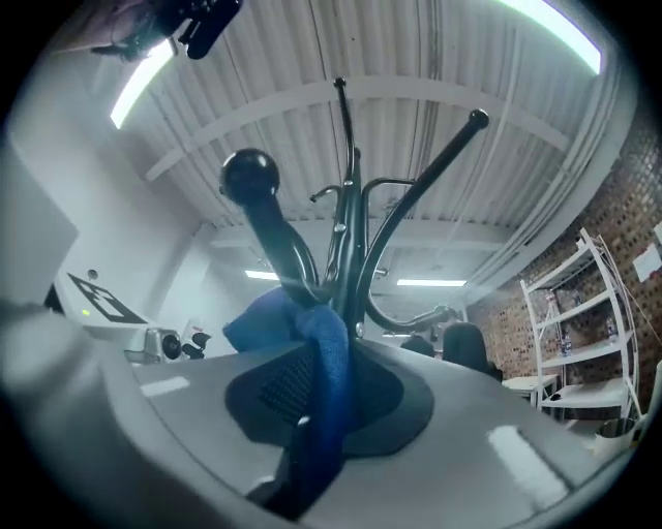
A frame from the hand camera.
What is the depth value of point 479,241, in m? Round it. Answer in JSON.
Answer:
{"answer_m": 1.7}
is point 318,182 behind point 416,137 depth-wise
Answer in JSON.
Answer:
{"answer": true}
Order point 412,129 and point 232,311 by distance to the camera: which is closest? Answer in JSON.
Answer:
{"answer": "point 412,129"}
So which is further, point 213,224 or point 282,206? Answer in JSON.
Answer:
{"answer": "point 213,224"}
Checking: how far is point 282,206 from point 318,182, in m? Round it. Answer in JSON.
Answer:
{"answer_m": 0.7}
